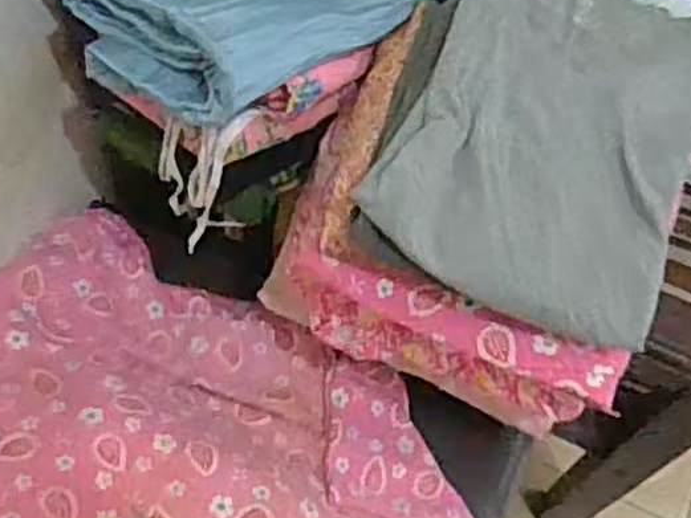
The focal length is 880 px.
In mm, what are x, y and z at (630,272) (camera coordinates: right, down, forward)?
(180, 8, 562)

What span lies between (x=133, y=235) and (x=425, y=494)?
1.199 ft

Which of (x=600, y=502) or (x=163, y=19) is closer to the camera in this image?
(x=163, y=19)

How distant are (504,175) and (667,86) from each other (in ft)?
0.538

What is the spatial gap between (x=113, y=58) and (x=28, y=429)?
29.7cm

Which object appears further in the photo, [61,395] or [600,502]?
[600,502]

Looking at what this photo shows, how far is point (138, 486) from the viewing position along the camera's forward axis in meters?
0.674

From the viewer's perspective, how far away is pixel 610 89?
647 millimetres

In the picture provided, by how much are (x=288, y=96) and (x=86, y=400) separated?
0.300 meters

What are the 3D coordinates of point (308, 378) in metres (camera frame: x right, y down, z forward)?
(-0.035, 0.110, 0.823)

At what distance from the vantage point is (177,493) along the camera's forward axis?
2.218 feet

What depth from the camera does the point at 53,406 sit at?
70.0cm

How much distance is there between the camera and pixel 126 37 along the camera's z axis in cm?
59.1

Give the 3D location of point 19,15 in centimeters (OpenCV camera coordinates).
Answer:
(-27.9, -20.8, 73.6)

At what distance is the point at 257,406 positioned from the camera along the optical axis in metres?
0.822

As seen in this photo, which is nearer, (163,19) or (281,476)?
(163,19)

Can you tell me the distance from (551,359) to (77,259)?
17.93 inches

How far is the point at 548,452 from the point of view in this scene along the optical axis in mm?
1251

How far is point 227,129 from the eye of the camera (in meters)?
0.629

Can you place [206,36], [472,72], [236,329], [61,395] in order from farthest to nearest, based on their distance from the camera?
[236,329]
[61,395]
[472,72]
[206,36]

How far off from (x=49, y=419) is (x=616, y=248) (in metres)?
0.445

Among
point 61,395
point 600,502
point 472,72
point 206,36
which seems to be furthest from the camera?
point 600,502

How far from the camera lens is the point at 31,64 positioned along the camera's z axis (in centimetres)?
75.2
